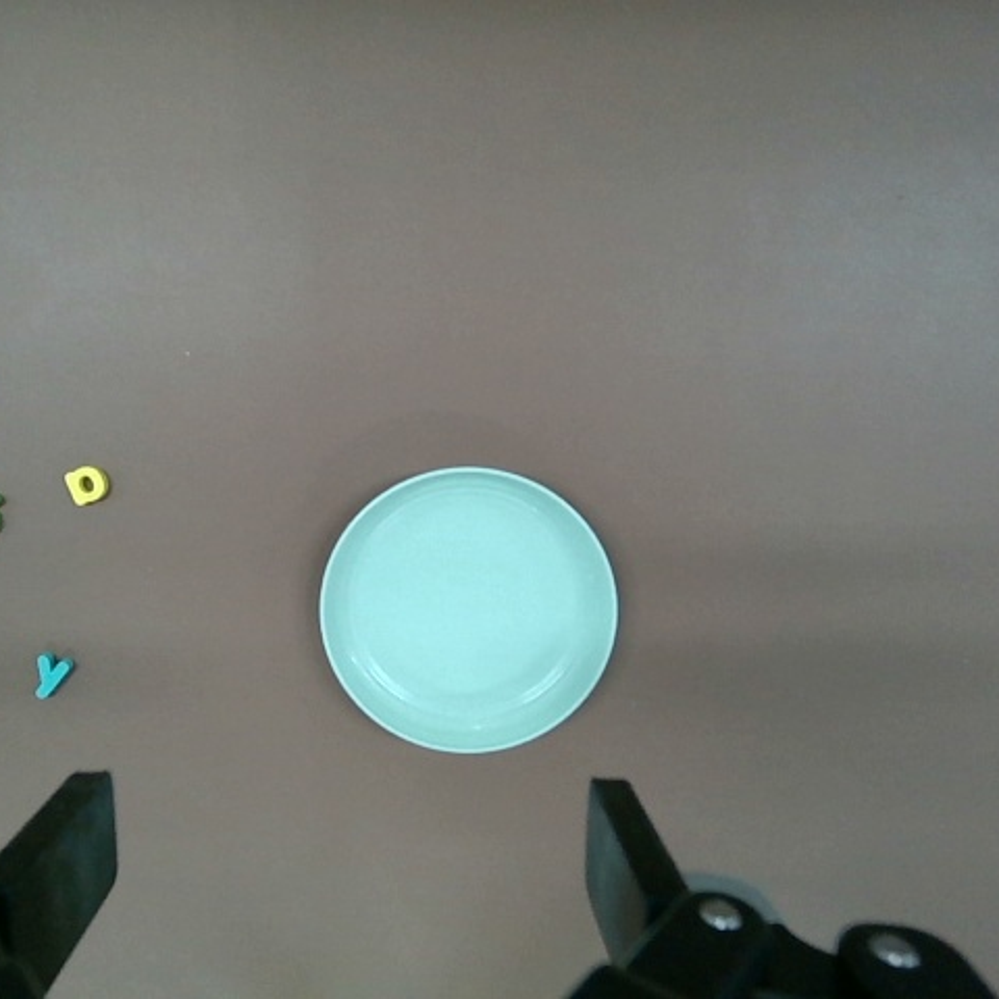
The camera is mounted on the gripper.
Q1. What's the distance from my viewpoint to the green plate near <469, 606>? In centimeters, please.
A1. About 56.2 cm.

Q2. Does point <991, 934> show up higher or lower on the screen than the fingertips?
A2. Point <991, 934> is lower in the photo.

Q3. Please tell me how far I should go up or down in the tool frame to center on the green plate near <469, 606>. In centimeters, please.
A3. Move the gripper 5.8 cm down.

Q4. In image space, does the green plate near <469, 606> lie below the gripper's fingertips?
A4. No.

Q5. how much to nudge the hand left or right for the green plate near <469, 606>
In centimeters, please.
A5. Something like 5.5 cm to the right.

